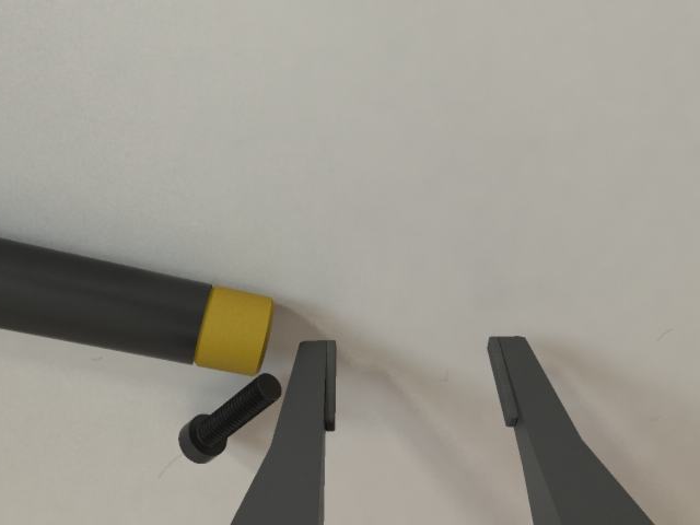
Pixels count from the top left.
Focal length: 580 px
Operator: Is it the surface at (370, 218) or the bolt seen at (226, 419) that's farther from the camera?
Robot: The bolt seen at (226, 419) is further away.
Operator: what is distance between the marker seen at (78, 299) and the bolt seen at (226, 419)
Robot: My estimate is 5.4cm.
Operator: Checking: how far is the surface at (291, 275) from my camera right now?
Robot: 13.3cm.
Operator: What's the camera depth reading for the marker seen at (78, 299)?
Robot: 11.6cm or so.
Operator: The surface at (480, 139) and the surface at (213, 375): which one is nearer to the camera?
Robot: Closer: the surface at (480, 139)
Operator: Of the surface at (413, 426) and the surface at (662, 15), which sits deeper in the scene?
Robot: My answer is the surface at (413, 426).
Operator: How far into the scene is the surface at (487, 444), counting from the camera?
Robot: The camera is 17.5cm from the surface at (487, 444).
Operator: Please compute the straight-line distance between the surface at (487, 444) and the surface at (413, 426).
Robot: Looks like 2.5cm.
